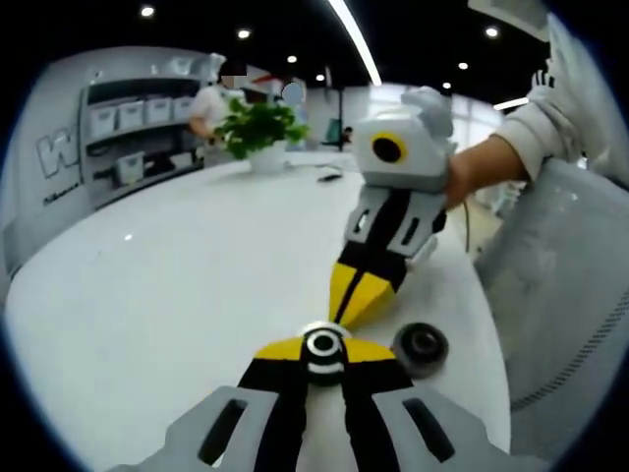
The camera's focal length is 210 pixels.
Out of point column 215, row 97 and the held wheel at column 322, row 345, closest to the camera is the held wheel at column 322, row 345.
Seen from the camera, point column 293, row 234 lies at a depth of 299 mm.
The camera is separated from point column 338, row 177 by 672 mm.
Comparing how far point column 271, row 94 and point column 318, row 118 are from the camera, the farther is point column 318, row 118.
